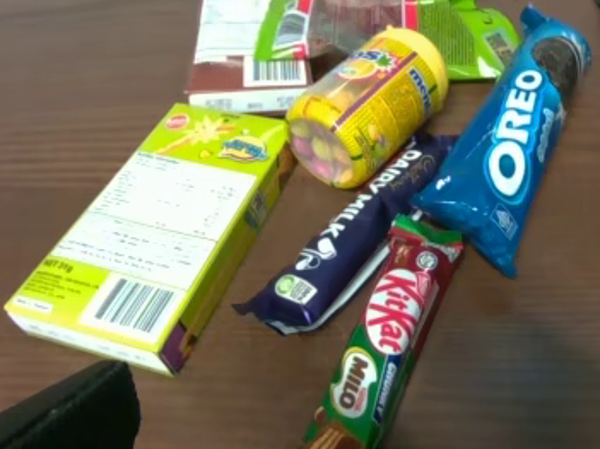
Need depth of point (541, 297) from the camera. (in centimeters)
roughly 24.3 cm
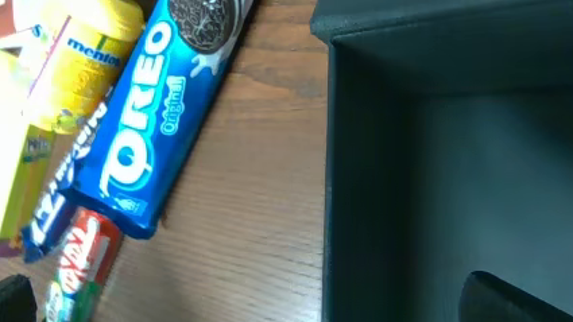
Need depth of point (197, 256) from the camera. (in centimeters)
roughly 24.0 cm
